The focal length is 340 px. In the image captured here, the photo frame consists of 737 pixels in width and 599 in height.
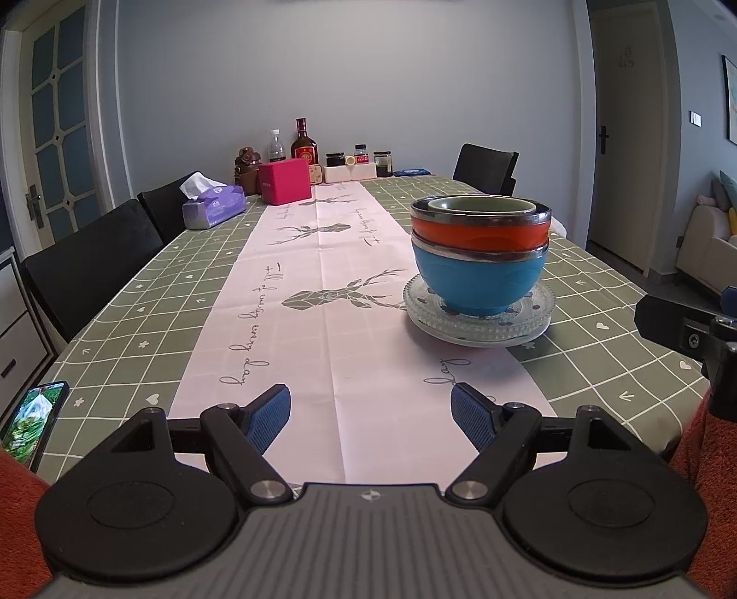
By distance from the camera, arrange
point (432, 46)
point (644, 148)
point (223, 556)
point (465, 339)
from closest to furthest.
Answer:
point (223, 556) < point (465, 339) < point (432, 46) < point (644, 148)

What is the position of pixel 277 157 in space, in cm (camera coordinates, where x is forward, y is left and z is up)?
(117.4, 34.6, 56.1)

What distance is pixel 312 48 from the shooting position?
40.19 inches

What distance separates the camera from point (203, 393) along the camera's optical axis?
26.6cm

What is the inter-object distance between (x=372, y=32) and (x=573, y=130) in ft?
3.373

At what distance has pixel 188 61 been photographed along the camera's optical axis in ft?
3.112

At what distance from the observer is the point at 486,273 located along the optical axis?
258 millimetres

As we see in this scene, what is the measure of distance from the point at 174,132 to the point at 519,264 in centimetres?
138.6

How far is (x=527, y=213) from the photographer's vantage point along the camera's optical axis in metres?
0.241

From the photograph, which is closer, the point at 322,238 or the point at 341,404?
the point at 341,404

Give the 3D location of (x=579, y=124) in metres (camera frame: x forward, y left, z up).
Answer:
(1.273, -1.026, 0.892)

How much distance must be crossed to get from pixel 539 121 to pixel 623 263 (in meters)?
1.686

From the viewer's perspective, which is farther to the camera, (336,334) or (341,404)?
(336,334)

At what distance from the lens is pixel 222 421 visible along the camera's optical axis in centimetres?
8.6

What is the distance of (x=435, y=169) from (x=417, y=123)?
206 millimetres

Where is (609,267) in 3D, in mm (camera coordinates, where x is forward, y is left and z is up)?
(436, -371, 61)

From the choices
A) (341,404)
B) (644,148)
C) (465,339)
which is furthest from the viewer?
(644,148)

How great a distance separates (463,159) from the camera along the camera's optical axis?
1113 millimetres

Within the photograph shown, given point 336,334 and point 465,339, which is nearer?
point 465,339

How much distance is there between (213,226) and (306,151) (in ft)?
1.810

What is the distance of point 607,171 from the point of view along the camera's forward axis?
223.7 cm

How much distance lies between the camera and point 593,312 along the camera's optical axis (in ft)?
1.103

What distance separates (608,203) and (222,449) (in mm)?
3191
